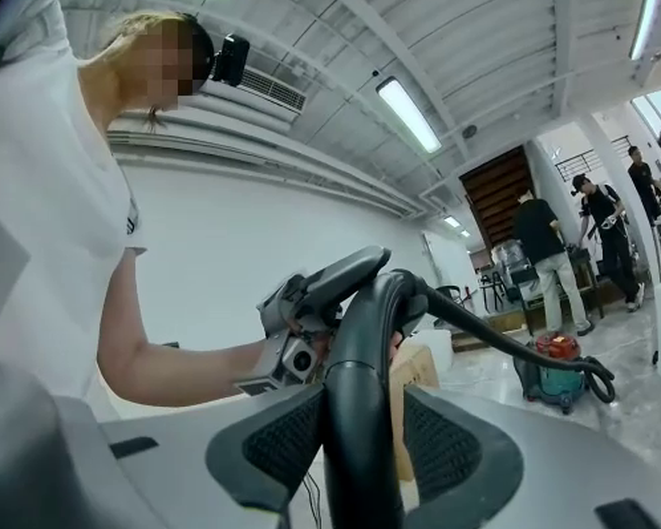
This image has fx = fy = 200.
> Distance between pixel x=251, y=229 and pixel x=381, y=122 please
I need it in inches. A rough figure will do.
About 70in.
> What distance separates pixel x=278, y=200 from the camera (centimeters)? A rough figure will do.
About 207cm.
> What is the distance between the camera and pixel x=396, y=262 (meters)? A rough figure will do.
About 3.11m.
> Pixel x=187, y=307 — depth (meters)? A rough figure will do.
About 1.24m.
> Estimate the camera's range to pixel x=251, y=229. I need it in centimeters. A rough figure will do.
About 176cm.
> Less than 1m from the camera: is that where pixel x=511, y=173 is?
No.
